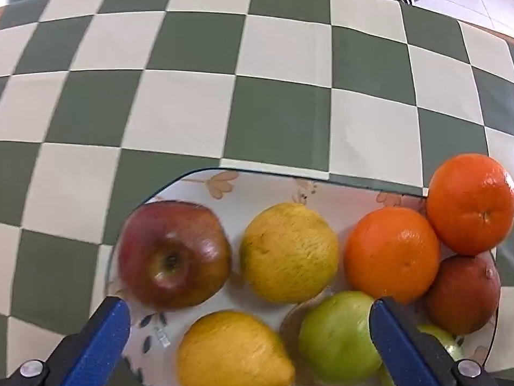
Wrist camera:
Prompt: ok so the green-and-cream checked tablecloth at <191, 83> and the waxy green apple at <339, 345>, which one is further away from the camera in this shot
Response: the green-and-cream checked tablecloth

Prompt: What's nearer the camera in this picture, the plate at <191, 186> or the smooth red apple at <175, 261>?
Response: the smooth red apple

Prompt: To pick up the smooth red apple at <175, 261>, how wide is it across? Report lengths in millimetres.
Response: 59 mm

